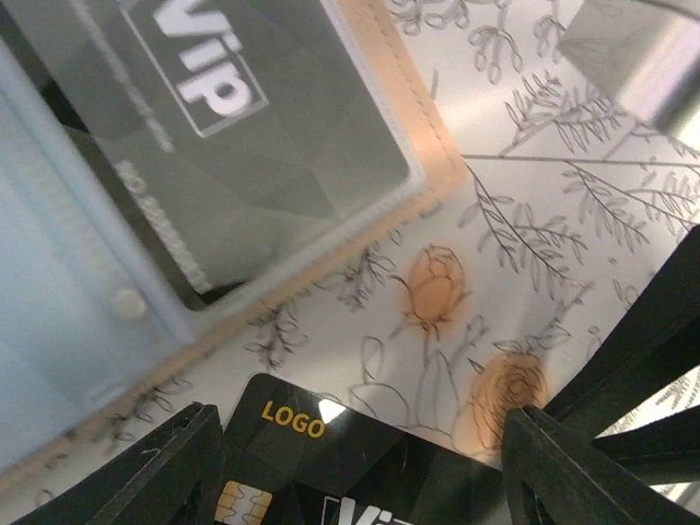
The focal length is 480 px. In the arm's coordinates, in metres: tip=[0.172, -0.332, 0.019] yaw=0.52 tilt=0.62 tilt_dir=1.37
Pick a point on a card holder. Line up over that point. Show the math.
Card holder: pixel (31, 252)
Where the gripper would land: (335, 411)
Error right in the picture ≈ -0.059 m
Error up in the picture ≈ 0.037 m
Picture right, in the arm's axes = (cos(yaw), sin(yaw)) = (cos(0.52), sin(0.52)) = (0.868, 0.497)
Picture up, in the arm's axes = (-sin(yaw), cos(yaw)) = (-0.497, 0.868)
Move = error right × picture right + error up × picture up = -0.059 × (0.868, 0.497) + 0.037 × (-0.497, 0.868) = (-0.070, 0.003) m
New position = tip + move = (0.172, -0.332) + (-0.070, 0.003) = (0.102, -0.329) m
Length of the move = √((-0.070)² + 0.003²) = 0.070 m
Lined up before moving (within 0.02 m)? 0.070 ≥ 0.02, so no
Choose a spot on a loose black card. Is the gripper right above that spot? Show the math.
Loose black card: pixel (327, 455)
Where the gripper would land: (335, 411)
Error right in the picture ≈ -0.002 m
Error up in the picture ≈ -0.009 m
Picture right, in the arm's axes = (cos(yaw), sin(yaw)) = (cos(0.52), sin(0.52)) = (0.868, 0.497)
Picture up, in the arm's axes = (-sin(yaw), cos(yaw)) = (-0.497, 0.868)
Move = error right × picture right + error up × picture up = -0.002 × (0.868, 0.497) + (-0.009) × (-0.497, 0.868) = (0.003, -0.009) m
New position = tip + move = (0.172, -0.332) + (0.003, -0.009) = (0.175, -0.341) m
Length of the move = √(0.003² + (-0.009)²) = 0.009 m
Lined up (within 0.02 m)? 0.009 < 0.02, so yes
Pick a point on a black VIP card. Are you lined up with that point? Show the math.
Black VIP card: pixel (251, 141)
Where the gripper would land: (335, 411)
Error right in the picture ≈ -0.020 m
Error up in the picture ≈ 0.059 m
Picture right, in the arm's axes = (cos(yaw), sin(yaw)) = (cos(0.52), sin(0.52)) = (0.868, 0.497)
Picture up, in the arm's axes = (-sin(yaw), cos(yaw)) = (-0.497, 0.868)
Move = error right × picture right + error up × picture up = -0.020 × (0.868, 0.497) + 0.059 × (-0.497, 0.868) = (-0.047, 0.041) m
New position = tip + move = (0.172, -0.332) + (-0.047, 0.041) = (0.125, -0.291) m
Length of the move = √((-0.047)² + 0.041²) = 0.062 m
Lined up (within 0.02 m)? 0.062 ≥ 0.02, so no
